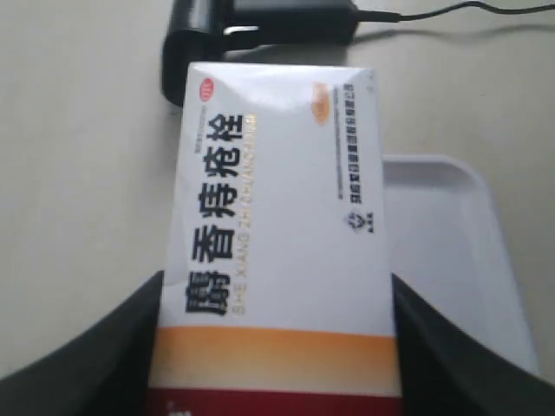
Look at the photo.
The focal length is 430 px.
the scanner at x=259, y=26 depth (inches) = 12.9
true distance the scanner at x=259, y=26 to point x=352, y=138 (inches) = 9.6
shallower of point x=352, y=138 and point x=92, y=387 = point x=92, y=387
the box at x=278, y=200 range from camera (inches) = 4.1
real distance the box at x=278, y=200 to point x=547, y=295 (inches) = 9.5
